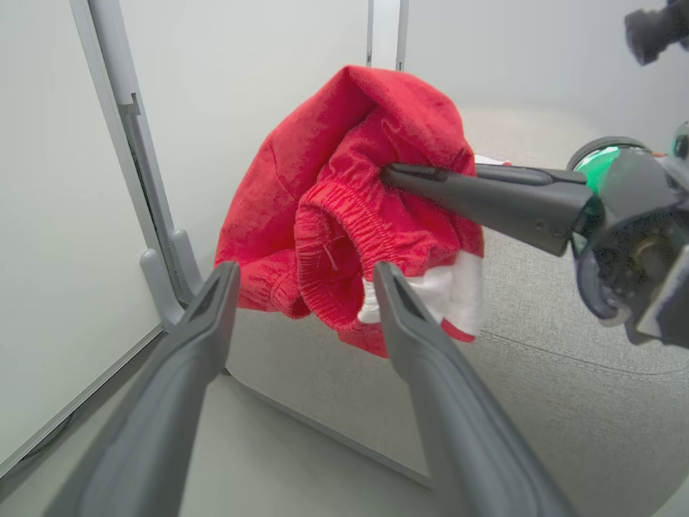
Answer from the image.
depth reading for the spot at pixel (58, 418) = 52.2 centimeters
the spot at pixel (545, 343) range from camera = 31.7 centimeters
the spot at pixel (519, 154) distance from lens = 63.1 centimeters
